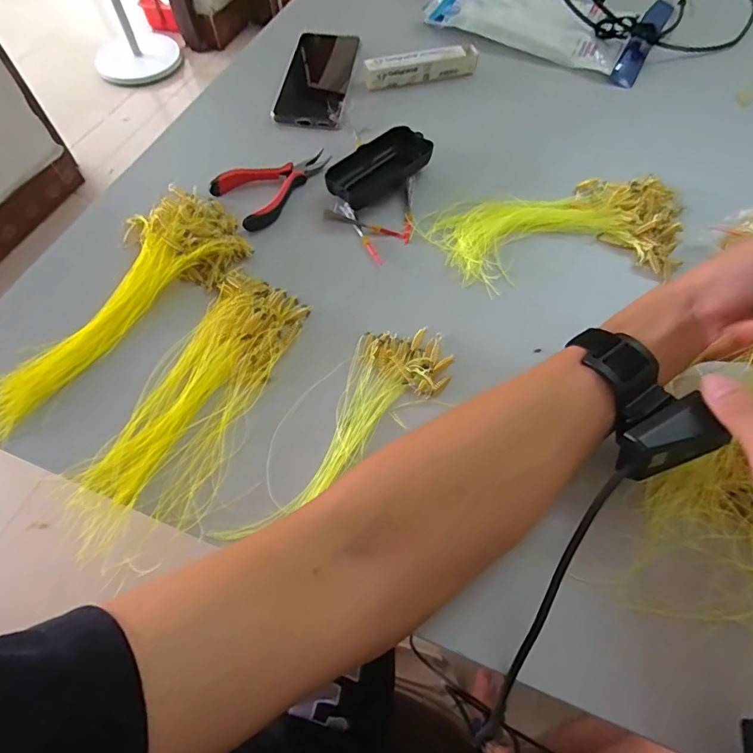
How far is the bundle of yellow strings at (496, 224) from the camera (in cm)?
41.9
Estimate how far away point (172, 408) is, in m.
0.329
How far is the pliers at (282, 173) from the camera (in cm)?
44.7
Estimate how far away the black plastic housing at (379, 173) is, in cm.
44.9
